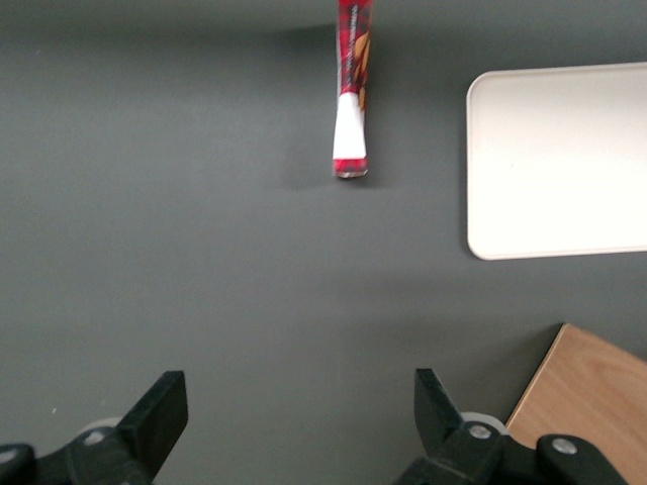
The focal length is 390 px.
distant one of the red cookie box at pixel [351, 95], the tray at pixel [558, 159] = tray
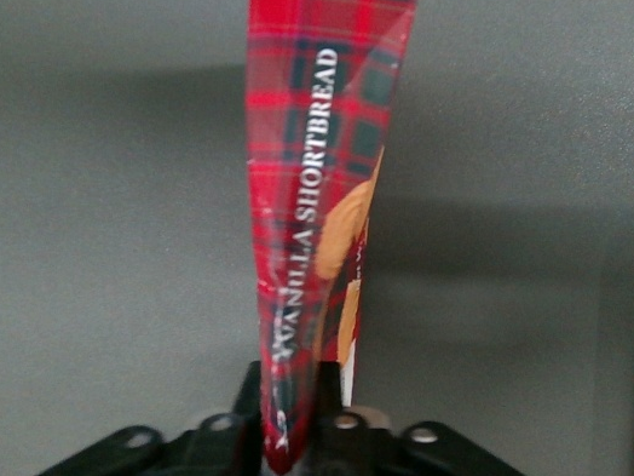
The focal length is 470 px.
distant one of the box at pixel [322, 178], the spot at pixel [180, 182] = spot at pixel [180, 182]
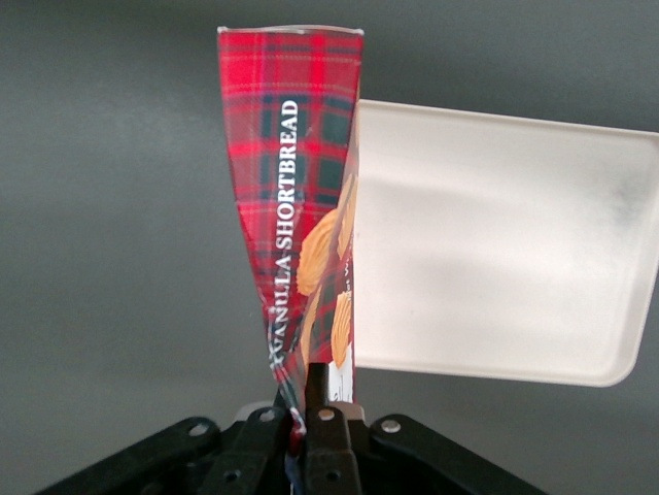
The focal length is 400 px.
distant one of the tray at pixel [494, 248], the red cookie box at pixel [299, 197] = tray
